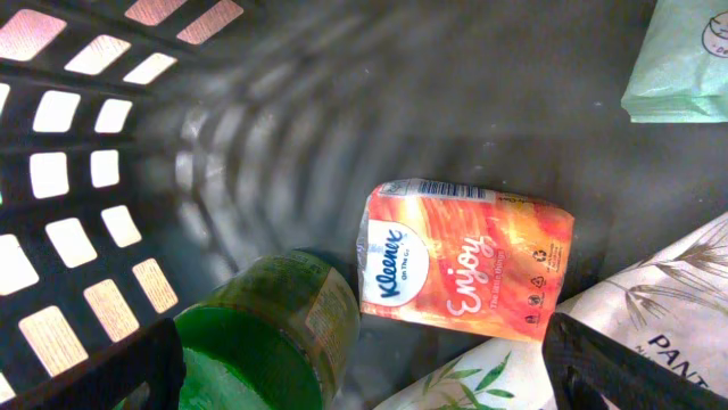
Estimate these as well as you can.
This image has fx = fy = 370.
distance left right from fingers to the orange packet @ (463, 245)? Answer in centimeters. Right by 3.8 cm.
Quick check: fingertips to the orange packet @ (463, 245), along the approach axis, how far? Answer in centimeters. 4.8 cm.
